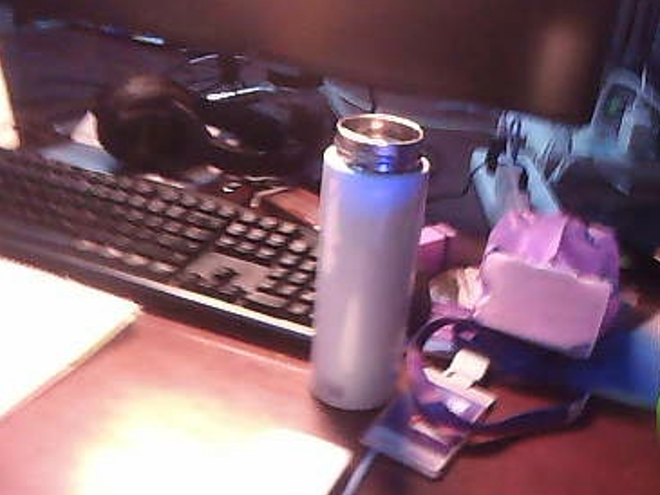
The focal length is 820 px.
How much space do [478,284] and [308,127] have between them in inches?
15.15

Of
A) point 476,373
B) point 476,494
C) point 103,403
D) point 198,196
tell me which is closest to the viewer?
point 476,494

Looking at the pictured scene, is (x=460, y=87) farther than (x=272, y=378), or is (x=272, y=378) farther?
(x=460, y=87)

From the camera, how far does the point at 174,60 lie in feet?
3.363

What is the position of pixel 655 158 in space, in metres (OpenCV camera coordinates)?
(0.425, -0.118, 1.051)

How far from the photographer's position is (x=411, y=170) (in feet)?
1.665

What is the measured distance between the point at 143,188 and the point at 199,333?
0.646 feet

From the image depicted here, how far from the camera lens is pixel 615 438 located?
56.4 centimetres

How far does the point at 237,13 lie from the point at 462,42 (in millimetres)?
243

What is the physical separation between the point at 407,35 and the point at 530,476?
1.528ft

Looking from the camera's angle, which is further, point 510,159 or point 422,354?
point 510,159

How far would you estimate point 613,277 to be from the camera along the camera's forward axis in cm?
67.4

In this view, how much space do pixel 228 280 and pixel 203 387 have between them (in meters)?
0.117

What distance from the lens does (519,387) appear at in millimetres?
613

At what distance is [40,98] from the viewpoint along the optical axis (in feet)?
3.475

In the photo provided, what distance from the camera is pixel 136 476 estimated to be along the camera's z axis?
50.4 centimetres

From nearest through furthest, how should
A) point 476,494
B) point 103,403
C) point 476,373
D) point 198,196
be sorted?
point 476,494
point 103,403
point 476,373
point 198,196

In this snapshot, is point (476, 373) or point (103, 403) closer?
point (103, 403)

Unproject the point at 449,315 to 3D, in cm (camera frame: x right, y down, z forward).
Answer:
(10.0, 5.7, 68.4)

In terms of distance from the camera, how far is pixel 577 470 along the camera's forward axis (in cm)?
52.9

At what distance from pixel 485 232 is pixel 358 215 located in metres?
0.384

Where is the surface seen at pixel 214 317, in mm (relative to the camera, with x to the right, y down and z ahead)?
(-91, 56, 663)

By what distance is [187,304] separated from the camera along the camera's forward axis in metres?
0.669
